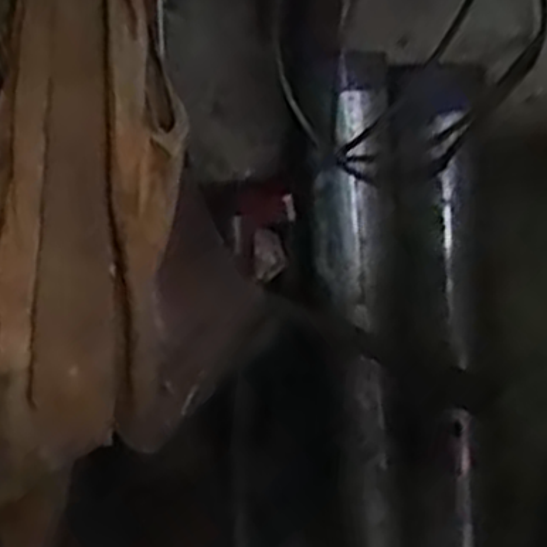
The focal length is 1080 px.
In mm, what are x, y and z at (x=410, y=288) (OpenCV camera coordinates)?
(129, 15, 1022)

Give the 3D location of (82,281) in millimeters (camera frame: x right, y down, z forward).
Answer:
(-130, 5, 734)

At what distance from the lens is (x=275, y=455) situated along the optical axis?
109.6 cm

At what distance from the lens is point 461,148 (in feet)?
3.347

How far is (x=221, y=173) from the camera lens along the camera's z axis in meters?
1.286

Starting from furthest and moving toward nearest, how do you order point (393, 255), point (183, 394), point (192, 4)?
point (192, 4)
point (393, 255)
point (183, 394)

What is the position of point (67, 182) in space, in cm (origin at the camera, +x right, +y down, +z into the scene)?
(-13.5, -6.0, 71.1)

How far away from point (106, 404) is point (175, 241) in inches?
4.97

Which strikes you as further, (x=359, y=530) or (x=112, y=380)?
(x=359, y=530)

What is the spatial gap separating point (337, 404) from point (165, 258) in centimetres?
36.1

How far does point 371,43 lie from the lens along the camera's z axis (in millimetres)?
1066

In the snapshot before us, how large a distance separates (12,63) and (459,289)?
0.481 meters

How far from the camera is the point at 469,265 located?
101.0 cm

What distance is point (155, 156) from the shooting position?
28.77 inches

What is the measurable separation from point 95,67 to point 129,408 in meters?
0.242

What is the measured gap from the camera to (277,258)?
1107 millimetres

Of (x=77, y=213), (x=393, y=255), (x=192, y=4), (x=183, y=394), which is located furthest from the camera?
(x=192, y=4)

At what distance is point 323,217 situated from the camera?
3.394 feet

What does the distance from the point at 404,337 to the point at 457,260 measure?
3.43 inches

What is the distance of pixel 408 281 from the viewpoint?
3.351ft

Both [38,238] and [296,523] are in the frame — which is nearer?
[38,238]

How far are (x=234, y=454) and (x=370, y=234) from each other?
0.845 feet
